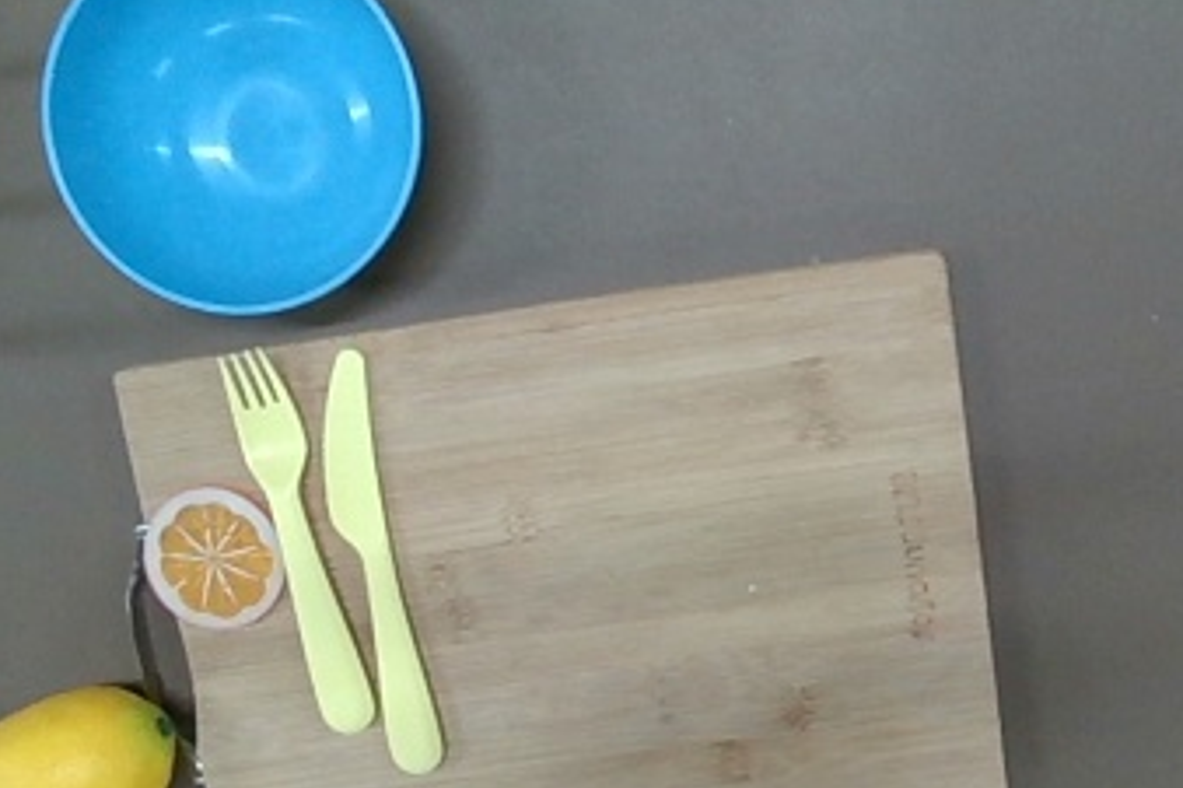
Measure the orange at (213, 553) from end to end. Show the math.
Physical span ≈ 5.6 cm
Opposite edges: (213, 488), (213, 625)
Span in the image = 625 − 488 = 137 px
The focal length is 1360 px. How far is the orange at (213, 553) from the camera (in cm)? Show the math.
Depth = focal length × physical span / span in the image = 1360 × 5.6 / 137 = 55.6 cm
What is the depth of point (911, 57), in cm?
52.5
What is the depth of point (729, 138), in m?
0.531
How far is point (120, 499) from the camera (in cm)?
55.6
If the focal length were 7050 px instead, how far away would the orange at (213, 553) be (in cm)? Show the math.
Depth = focal length × physical span / span in the image = 7050 × 5.6 / 137 = 288.2 cm
